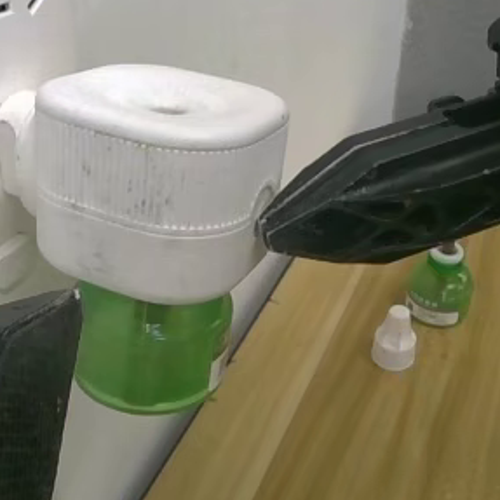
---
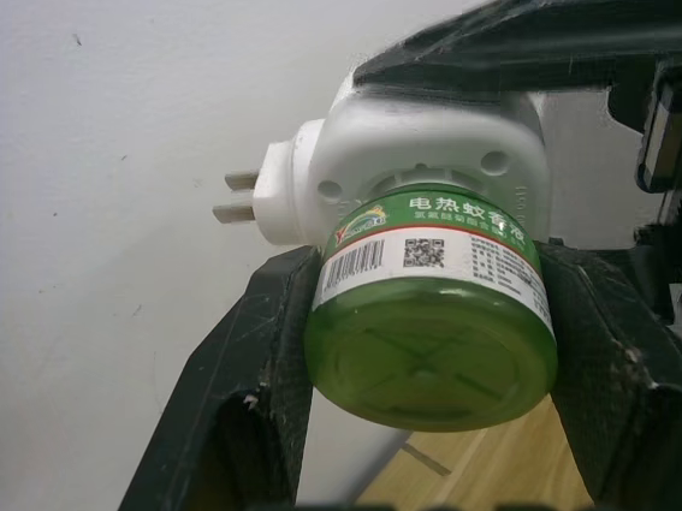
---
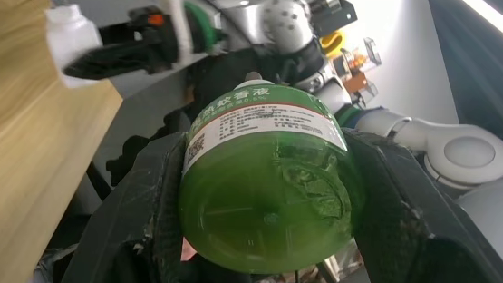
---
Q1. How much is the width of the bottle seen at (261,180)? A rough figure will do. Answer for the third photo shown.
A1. I'd say 39 millimeters.

